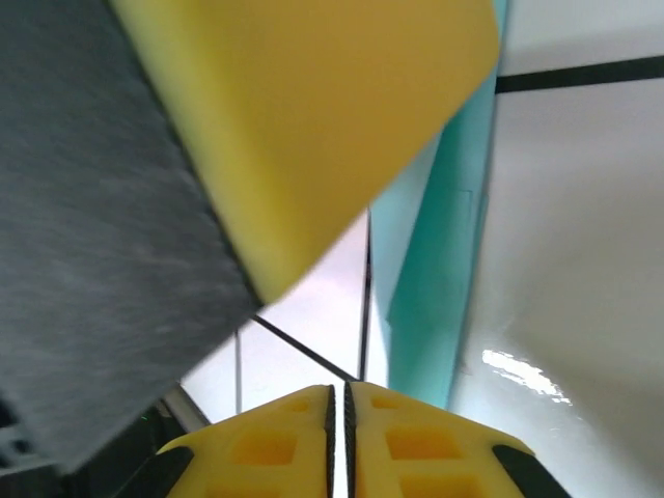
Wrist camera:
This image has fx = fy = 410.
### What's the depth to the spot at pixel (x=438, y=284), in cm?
11.8cm

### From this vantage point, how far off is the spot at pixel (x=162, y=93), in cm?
3.0cm

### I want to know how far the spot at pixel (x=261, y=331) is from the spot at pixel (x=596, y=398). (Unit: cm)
15.2cm

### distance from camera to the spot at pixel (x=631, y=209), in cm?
8.0cm

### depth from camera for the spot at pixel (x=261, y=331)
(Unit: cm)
20.8cm

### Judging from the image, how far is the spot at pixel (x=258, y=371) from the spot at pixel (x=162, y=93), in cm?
20.1cm

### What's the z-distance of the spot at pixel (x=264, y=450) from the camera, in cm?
7.2cm

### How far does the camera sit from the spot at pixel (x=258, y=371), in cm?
21.5cm

